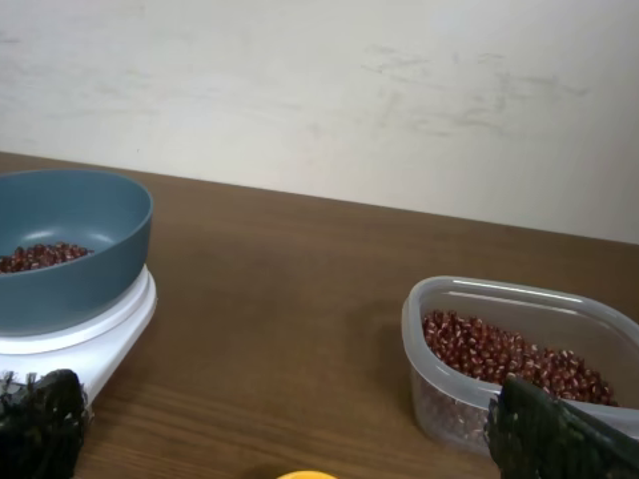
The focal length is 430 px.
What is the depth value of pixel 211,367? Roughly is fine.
33 cm
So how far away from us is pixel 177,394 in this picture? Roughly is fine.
30 cm
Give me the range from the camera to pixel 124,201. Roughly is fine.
36 cm
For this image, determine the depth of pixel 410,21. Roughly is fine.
52 cm
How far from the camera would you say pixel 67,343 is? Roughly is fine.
29 cm
